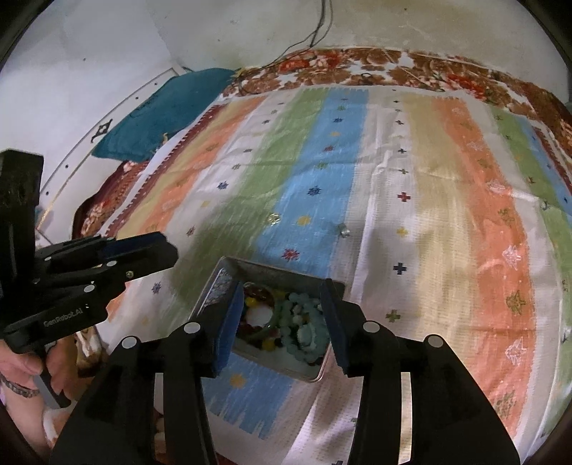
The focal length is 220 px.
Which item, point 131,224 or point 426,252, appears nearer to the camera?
point 426,252

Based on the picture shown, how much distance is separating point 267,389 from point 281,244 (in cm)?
19.1

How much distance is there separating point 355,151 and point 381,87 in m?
0.374

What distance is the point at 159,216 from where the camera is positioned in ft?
1.404

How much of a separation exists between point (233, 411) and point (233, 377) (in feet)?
0.138

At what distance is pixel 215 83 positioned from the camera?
0.775m

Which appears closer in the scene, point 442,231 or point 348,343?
point 348,343

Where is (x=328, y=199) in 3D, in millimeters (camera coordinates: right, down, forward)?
(65, -53, 329)

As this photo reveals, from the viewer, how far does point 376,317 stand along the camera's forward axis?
21.3cm

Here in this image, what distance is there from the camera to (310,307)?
0.774ft

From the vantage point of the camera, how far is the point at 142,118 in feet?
2.110

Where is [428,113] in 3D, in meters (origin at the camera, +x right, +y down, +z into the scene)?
(0.349, -0.293, 0.393)

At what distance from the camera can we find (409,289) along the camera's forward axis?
8.46 inches

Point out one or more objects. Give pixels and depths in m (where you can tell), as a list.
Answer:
- small silver metal box [286, 361]: 0.212 m
- small clear round gem [274, 218]
- striped cloth [429, 215]: 0.257 m
- pale blue bead bracelet [307, 322]

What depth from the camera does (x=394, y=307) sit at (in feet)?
0.688

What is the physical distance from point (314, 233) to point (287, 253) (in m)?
0.045

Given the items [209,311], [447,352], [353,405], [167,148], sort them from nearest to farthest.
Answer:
[447,352], [209,311], [353,405], [167,148]

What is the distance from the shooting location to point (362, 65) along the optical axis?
0.604 m
